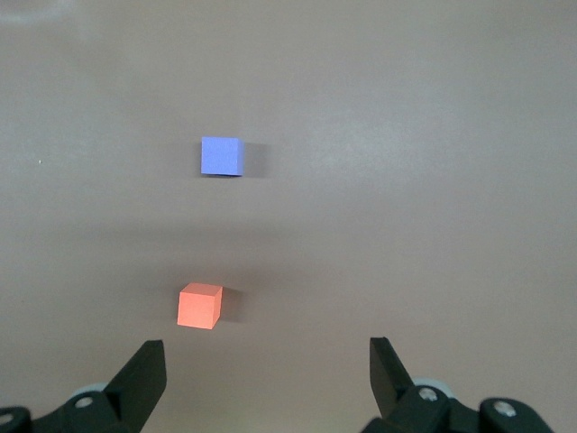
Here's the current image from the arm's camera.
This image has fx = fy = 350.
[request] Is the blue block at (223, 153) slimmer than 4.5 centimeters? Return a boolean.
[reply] False
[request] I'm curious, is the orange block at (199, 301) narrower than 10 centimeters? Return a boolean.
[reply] True
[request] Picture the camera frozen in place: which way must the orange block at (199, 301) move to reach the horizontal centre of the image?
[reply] right
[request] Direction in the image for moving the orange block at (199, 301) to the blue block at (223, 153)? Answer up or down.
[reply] up
